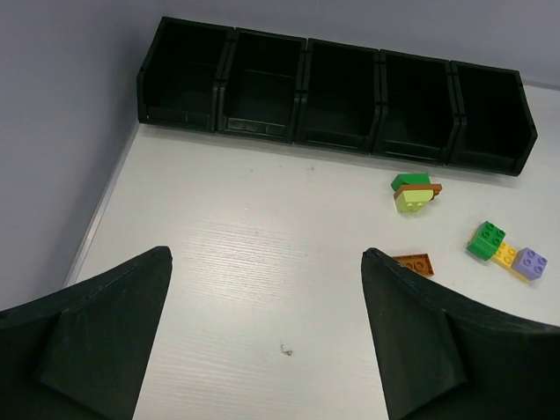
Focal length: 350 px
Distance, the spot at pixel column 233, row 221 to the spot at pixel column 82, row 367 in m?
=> about 0.41 m
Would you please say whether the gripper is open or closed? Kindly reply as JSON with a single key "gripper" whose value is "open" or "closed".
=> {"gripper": "open"}
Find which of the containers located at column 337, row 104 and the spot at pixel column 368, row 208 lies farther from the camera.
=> the containers located at column 337, row 104
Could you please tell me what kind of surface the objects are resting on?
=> A white tabletop
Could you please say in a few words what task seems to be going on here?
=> Probably sorting toy bricks into bins
